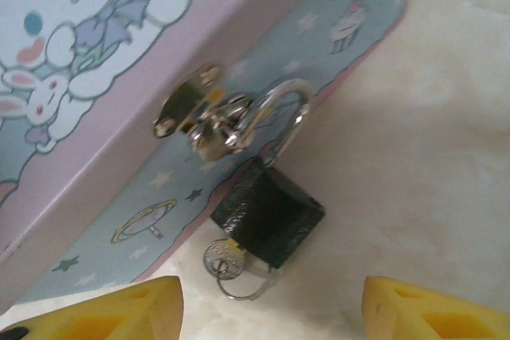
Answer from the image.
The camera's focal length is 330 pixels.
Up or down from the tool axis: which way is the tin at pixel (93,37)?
Up.
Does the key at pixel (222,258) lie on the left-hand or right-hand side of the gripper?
Left.
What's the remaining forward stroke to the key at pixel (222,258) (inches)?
1.5 inches.
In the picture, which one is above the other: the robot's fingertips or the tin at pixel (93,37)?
The tin at pixel (93,37).
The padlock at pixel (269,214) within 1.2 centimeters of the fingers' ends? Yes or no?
No.
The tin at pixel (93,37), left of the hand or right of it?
Left.
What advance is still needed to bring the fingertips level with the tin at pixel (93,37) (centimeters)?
1.2 centimeters.
